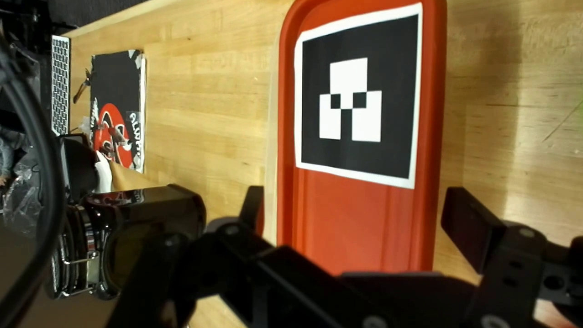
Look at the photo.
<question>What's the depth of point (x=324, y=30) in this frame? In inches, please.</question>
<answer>8.4 in or so.</answer>
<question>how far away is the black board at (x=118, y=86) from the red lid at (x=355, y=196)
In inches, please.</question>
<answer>That's roughly 24.0 in.</answer>
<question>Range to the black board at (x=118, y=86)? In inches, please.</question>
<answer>I'd say 25.8 in.</answer>
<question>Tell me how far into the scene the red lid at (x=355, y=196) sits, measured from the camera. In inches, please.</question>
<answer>The depth is 8.2 in.</answer>
